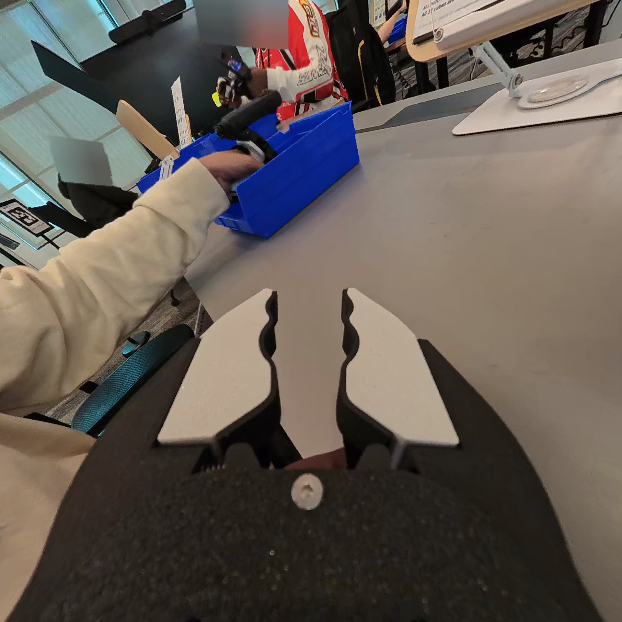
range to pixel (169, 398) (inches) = 2.8
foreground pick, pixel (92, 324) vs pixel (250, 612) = pixel (250, 612)
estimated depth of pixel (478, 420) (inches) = 2.6
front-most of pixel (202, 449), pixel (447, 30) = pixel (202, 449)
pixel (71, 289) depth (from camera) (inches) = 14.3
